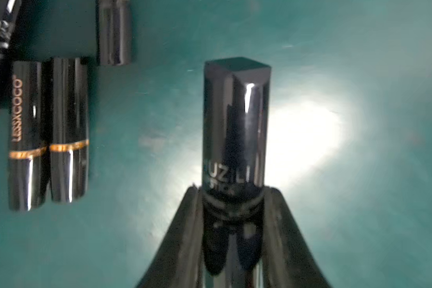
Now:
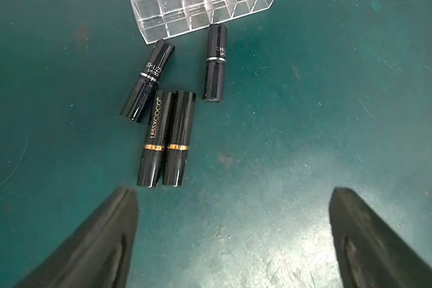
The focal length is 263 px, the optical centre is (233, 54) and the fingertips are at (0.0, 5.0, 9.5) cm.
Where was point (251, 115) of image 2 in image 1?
[185, 75]
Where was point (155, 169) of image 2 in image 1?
[33, 184]
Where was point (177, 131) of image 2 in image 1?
[61, 123]
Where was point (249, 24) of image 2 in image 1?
out of view
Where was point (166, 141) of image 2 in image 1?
[46, 138]
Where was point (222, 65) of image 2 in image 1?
[124, 4]
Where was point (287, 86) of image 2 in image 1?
[238, 24]
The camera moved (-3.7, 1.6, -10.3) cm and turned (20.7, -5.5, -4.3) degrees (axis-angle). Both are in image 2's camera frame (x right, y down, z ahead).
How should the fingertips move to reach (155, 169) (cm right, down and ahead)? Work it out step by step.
Match in image 1: (33, 184)
Lens distortion: small
With the camera's turn undone = (33, 184) rotated by (-20.7, 5.5, 4.3) degrees = (8, 297)
Disparity in x = 8 - 155 = -147 px
Pixels from centre = 8 - 233 = -225 px
Depth = (focal length * move right - pixels from centre * move ahead) / disparity = (263 * (-3.7) - (-225) * (-10.3)) / (-147) = (-973.1 - 2317.5) / (-147) = -3290.6 / (-147) = 22.4 cm
Right of the camera ~ -6.7 cm
Down from the camera ~ 9.2 cm
From the fingertips = (right, down, depth) - fingertips = (-6.7, 9.2, 22.4) - (0.0, 5.0, 9.5) = (-6.7, 4.2, 12.9) cm
Between the fingers? no
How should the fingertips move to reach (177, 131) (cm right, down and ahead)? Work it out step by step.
Match in image 1: (61, 123)
Lens distortion: small
With the camera's turn undone = (61, 123) rotated by (-20.7, 5.5, 4.3) degrees = (62, 217)
Disparity in x = 62 - 177 = -115 px
Pixels from centre = 62 - 233 = -171 px
Depth = (focal length * move right - pixels from centre * move ahead) / disparity = (263 * (-3.7) - (-171) * (-10.3)) / (-115) = (-973.1 - 1761.3) / (-115) = -2734.4 / (-115) = 23.8 cm
Right of the camera ~ -5.0 cm
Down from the camera ~ 6.5 cm
From the fingertips = (right, down, depth) - fingertips = (-5.0, 6.5, 23.8) - (0.0, 5.0, 9.5) = (-5.0, 1.5, 14.3) cm
Between the fingers? no
